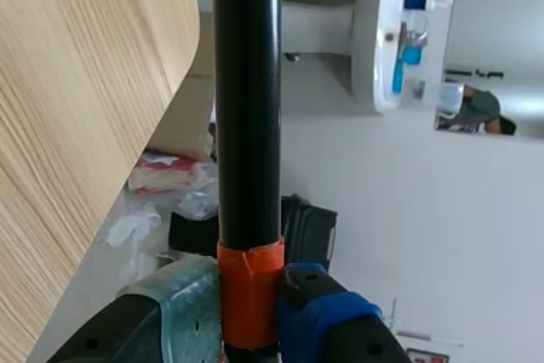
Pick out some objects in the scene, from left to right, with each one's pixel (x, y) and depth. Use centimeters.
- clear plastic bag: [139, 219], 190.8 cm
- cardboard box: [183, 129], 173.1 cm
- clear plastic bag: [184, 186], 181.4 cm
- black suitcase: [309, 232], 201.5 cm

